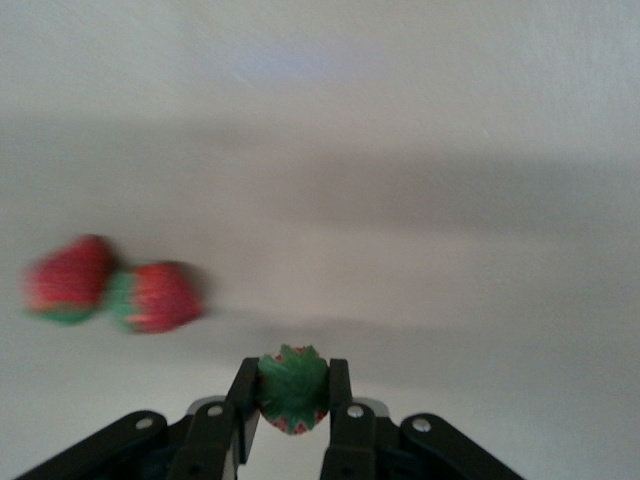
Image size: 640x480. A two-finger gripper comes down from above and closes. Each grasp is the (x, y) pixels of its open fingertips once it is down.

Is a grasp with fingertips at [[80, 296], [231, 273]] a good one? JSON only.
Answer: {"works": false, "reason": "blocked"}

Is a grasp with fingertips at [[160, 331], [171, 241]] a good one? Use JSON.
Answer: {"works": true}

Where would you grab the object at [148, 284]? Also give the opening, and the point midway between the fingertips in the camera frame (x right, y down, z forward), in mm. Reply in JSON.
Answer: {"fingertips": [[147, 337], [170, 228]], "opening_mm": 60, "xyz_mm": [-75, 21, 176]}

